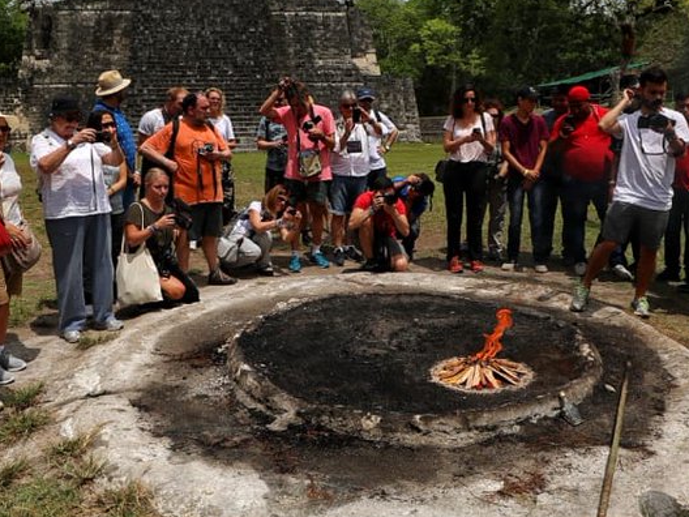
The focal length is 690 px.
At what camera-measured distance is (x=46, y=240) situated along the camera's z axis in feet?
27.8

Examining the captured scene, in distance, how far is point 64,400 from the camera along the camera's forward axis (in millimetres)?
3894

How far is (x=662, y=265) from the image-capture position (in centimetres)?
714

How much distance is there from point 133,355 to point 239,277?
7.83ft

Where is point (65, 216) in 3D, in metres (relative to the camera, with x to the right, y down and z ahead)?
(-1.89, -0.30, 4.65)

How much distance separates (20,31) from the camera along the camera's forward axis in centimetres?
2746

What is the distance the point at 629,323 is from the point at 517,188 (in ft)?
7.78

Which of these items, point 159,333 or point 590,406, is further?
point 159,333

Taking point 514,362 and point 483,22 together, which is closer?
point 514,362

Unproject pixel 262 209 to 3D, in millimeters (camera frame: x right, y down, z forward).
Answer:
(-857, -530, 7202)

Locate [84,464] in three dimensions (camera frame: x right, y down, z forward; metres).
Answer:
(-1.18, 0.92, 3.22)

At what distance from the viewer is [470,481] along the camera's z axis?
3.04 metres

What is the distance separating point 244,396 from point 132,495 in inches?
37.0

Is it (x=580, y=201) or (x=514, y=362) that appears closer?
(x=514, y=362)

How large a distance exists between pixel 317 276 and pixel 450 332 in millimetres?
2258

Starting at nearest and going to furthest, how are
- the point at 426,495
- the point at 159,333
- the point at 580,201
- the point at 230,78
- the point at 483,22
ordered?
1. the point at 426,495
2. the point at 159,333
3. the point at 580,201
4. the point at 230,78
5. the point at 483,22

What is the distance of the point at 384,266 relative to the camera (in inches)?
267

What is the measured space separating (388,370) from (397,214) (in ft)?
9.17

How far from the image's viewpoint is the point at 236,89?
74.9ft

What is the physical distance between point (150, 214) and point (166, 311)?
761 mm

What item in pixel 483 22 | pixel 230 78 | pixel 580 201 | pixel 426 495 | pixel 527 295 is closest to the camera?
pixel 426 495

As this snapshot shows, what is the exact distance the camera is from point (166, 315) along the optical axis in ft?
17.4

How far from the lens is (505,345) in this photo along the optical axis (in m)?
4.30
